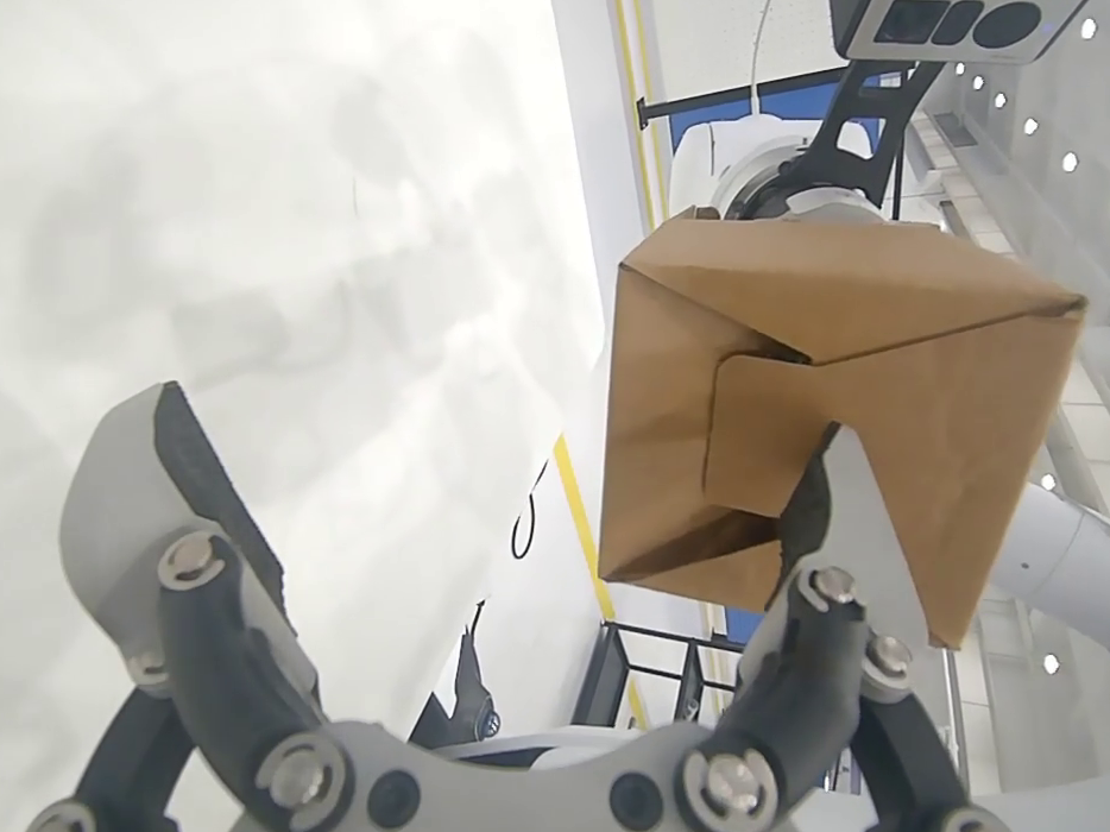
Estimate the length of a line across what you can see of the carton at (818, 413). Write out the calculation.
True size ≈ 8.9 cm
Opposite edges: (611, 374), (1035, 454)
Size in the image = √((1035 - 611)² + (454 - 374)²) = 431 px
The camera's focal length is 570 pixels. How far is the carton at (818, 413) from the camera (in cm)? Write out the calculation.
Depth = focal length · true size / size in the image = 570 · 8.9 / 431 = 11.8 cm
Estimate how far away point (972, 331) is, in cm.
10.5
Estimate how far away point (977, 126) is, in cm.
571.1
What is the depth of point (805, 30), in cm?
230.5
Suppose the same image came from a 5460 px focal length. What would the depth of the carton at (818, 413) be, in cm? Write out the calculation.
Depth = focal length · true size / size in the image = 5460 · 8.9 / 431 = 112.7 cm
